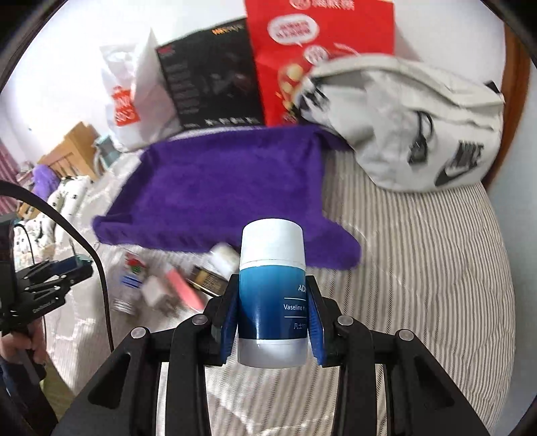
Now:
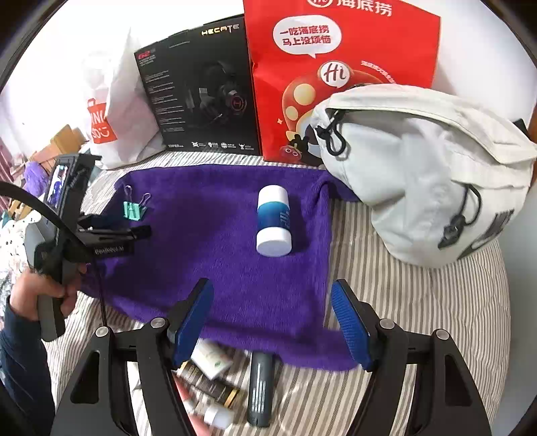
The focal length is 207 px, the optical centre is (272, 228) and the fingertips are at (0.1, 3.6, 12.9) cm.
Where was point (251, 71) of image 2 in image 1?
[254, 59]
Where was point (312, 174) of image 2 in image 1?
[305, 129]
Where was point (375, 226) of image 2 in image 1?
[359, 164]
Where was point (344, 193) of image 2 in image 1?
[332, 142]
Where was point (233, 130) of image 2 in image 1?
[240, 106]
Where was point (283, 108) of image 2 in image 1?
[280, 84]
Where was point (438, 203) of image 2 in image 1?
[398, 126]
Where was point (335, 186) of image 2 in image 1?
[324, 137]
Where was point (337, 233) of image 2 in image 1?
[329, 171]
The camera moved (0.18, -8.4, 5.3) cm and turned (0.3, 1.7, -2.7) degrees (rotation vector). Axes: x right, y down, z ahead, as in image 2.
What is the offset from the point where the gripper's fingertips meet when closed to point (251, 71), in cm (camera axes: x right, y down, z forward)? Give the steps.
Same point in image 1: (254, 59)
Lens distortion: too large to triangulate
Depth ≈ 21.2 cm
Right of the camera ≈ -2.7 cm
Down from the camera ≈ -20.4 cm
Offset = (right, down, depth) - fingertips = (-2.7, -20.4, 21.2) - (0.1, 3.6, 12.9) = (-2.8, -24.0, 8.3) cm
Between the fingers? no
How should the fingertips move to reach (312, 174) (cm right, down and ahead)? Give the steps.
Same point in image 1: (305, 129)
Lens distortion: too large to triangulate
Depth ≈ 24.4 cm
Right of the camera ≈ 4.8 cm
Down from the camera ≈ -6.5 cm
Offset = (right, down, depth) - fingertips = (4.8, -6.5, 24.4) - (0.1, 3.6, 12.9) = (4.7, -10.1, 11.5) cm
Between the fingers? no
